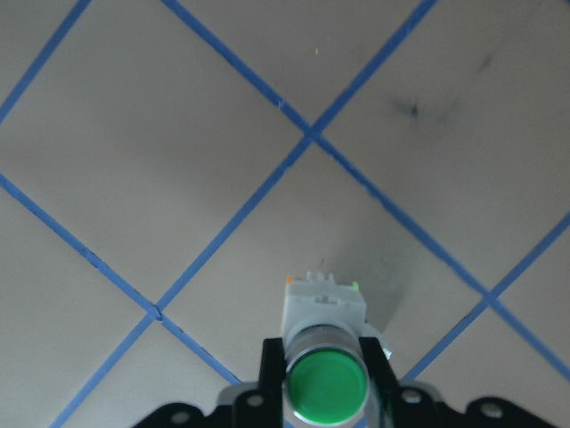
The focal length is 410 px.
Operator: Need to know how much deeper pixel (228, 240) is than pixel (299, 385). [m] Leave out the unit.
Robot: 0.285
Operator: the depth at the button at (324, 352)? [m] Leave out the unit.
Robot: 0.122
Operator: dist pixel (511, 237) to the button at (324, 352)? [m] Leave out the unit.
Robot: 0.344
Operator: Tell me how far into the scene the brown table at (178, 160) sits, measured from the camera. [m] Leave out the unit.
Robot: 0.398
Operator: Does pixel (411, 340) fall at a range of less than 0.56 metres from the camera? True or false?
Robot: true
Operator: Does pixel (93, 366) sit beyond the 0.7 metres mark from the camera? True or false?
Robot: false
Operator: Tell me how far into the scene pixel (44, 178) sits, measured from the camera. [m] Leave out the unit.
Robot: 0.403
